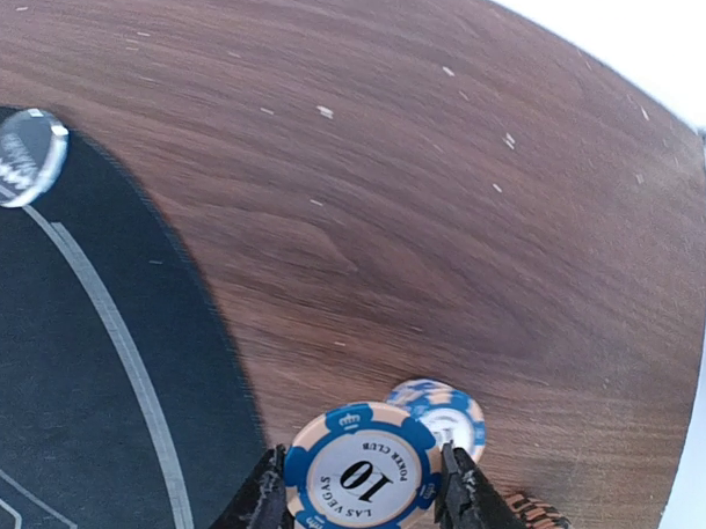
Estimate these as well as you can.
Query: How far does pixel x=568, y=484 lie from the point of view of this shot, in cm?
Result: about 18.6 centimeters
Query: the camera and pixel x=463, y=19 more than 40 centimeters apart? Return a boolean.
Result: false
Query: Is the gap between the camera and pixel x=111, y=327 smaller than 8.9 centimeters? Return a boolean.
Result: false
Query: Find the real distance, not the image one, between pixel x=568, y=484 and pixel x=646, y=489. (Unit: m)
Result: about 0.083 meters
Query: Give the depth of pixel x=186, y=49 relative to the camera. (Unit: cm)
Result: about 20.1 centimeters
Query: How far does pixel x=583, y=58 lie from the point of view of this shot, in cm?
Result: about 25.1 centimeters
